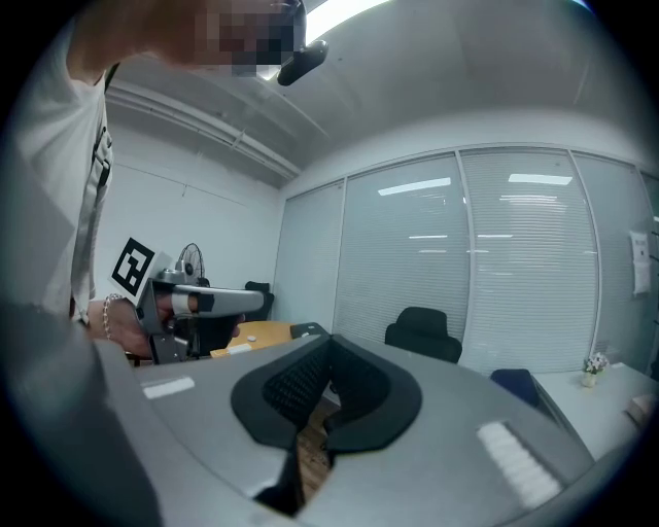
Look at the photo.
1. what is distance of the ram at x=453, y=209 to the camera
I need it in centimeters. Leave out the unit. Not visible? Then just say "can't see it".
can't see it
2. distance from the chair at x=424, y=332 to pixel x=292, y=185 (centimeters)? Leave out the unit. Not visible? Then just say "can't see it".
242.3
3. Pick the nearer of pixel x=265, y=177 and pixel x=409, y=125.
pixel x=409, y=125
